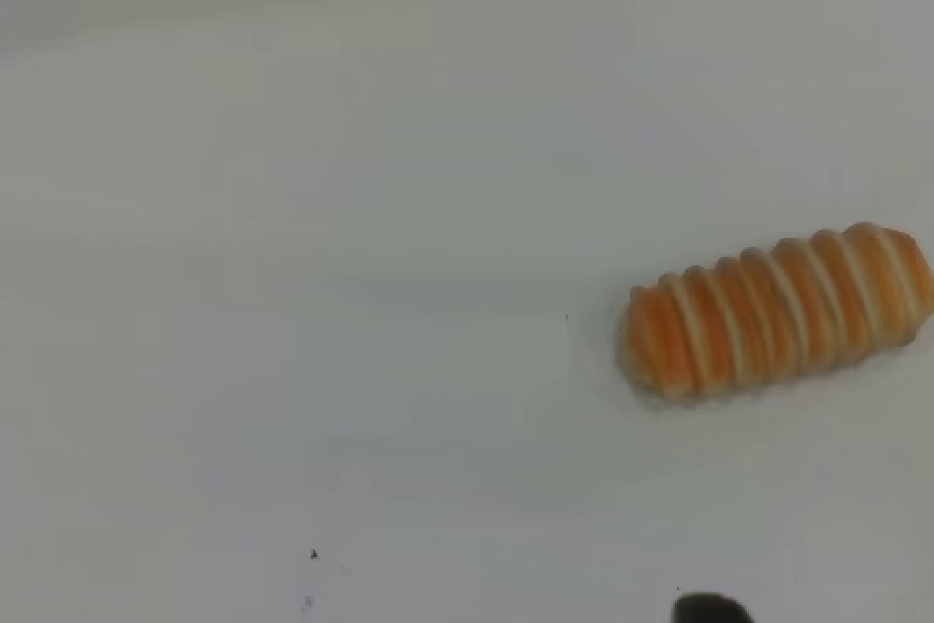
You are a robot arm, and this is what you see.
the bread at pixel column 808, row 306 width across (cm):
6
the bread at pixel column 808, row 306 max extent (cm):
15
the bread at pixel column 808, row 306 depth estimate (cm):
53
